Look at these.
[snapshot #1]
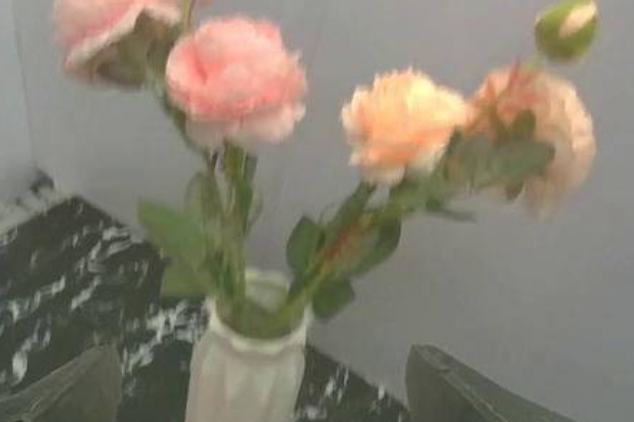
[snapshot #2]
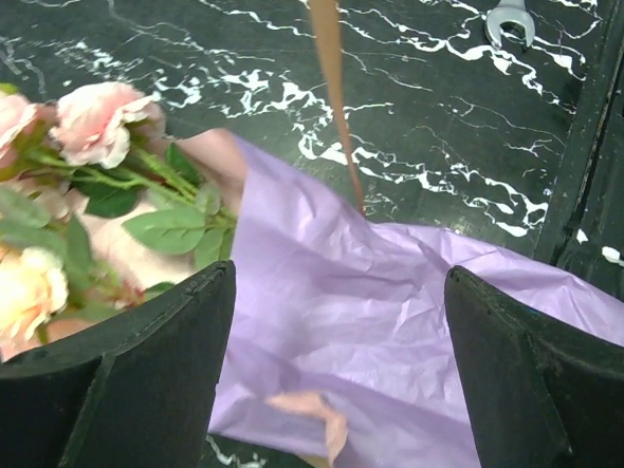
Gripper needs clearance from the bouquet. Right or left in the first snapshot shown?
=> left
